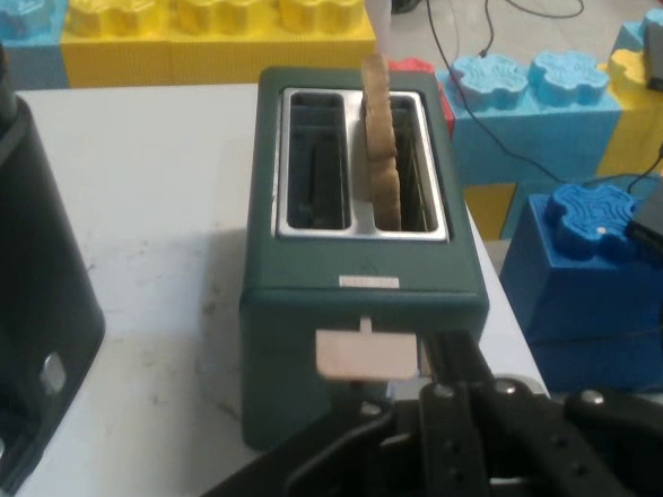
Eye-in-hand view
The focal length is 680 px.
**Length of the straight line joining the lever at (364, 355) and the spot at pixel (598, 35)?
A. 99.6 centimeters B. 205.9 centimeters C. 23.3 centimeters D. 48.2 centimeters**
B.

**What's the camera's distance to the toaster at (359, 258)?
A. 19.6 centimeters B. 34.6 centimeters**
B.

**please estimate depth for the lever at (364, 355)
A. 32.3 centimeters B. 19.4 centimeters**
A.

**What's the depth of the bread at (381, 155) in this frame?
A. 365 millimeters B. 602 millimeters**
A.

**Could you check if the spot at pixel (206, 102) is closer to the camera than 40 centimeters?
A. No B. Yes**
A.

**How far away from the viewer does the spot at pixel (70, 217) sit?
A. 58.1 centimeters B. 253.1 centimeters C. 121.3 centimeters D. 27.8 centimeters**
A.

